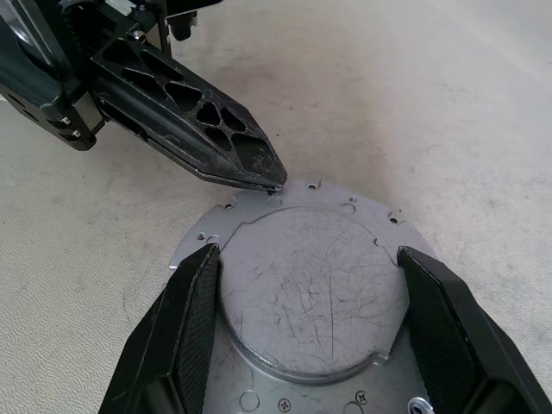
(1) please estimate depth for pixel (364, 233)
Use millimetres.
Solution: 111 mm
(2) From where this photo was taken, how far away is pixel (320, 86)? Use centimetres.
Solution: 22.6 cm
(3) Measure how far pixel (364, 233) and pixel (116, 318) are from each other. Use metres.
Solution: 0.096 m
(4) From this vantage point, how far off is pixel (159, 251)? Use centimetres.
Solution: 14.5 cm
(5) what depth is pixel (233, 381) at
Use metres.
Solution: 0.086 m
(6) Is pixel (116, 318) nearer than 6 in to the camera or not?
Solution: yep
